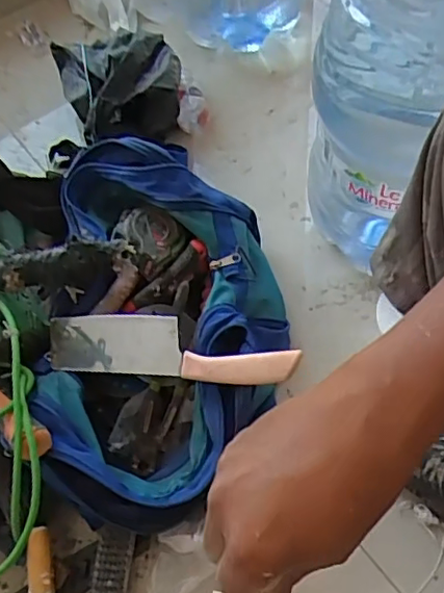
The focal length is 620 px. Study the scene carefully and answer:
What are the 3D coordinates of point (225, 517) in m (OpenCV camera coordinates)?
(0.001, 0.097, 0.262)

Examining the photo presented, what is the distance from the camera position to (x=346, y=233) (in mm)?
796

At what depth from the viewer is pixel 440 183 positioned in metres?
0.401

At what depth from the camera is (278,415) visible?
0.947 feet

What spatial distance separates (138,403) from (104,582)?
194 millimetres

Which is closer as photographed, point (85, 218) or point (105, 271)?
point (105, 271)

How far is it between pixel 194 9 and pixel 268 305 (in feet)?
1.992

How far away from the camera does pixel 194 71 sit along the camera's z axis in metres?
1.048

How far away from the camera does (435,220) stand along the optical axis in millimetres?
414

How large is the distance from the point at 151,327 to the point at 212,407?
0.346 ft

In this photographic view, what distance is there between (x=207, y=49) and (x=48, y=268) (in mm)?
592

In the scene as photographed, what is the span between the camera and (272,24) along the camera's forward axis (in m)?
1.085

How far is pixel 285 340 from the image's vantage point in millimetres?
761

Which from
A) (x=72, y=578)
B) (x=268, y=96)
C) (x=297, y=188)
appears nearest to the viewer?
(x=72, y=578)

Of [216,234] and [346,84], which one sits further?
[216,234]

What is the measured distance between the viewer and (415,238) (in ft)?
1.599

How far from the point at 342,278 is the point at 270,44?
18.39 inches

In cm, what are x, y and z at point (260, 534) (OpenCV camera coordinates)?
(1.6, 9.9, 24.9)

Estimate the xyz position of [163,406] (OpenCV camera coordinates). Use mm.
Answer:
(-68, 128, 711)

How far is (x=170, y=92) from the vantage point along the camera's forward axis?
93.0 cm

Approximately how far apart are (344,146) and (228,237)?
171mm

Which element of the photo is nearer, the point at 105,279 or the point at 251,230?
the point at 105,279

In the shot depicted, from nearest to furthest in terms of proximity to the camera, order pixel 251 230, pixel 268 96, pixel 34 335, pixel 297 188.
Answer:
pixel 34 335, pixel 251 230, pixel 297 188, pixel 268 96
